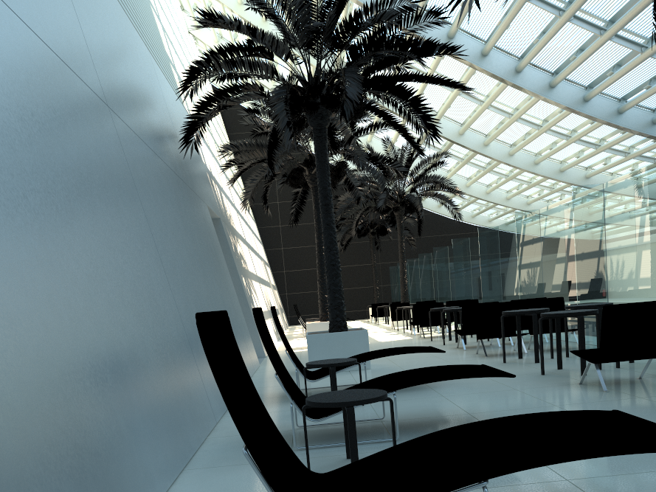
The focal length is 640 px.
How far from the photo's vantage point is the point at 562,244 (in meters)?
12.3

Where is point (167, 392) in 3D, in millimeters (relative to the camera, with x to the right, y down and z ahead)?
(-1258, 1133, 4916)

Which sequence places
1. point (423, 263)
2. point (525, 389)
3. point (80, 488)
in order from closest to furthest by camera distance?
point (80, 488) → point (525, 389) → point (423, 263)

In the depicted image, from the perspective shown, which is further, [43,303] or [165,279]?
[165,279]

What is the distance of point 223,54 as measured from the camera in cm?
1101

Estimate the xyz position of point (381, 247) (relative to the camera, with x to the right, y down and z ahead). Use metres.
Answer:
(2.91, 0.12, 35.85)

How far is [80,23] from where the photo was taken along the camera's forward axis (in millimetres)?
6718

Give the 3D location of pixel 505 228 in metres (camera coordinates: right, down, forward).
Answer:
(4.25, -0.40, 15.68)

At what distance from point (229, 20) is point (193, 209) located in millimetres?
2759

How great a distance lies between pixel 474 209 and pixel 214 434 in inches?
1231

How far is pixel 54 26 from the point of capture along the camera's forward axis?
5615mm

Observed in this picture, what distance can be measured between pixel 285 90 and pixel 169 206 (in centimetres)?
287

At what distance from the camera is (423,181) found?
24.7m

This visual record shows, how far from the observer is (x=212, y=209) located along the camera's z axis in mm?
13642

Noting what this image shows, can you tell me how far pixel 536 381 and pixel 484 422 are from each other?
14.8 ft

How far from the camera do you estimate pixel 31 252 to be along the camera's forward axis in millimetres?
3328

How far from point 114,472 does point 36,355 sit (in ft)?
2.65

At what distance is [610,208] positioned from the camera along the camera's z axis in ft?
34.1

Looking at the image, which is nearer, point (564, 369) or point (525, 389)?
point (525, 389)

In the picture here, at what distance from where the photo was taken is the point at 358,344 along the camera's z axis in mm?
10299

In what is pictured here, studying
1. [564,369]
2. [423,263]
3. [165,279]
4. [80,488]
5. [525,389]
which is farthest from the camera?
[423,263]

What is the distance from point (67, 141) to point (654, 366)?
697 centimetres

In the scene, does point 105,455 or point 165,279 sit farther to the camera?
point 165,279
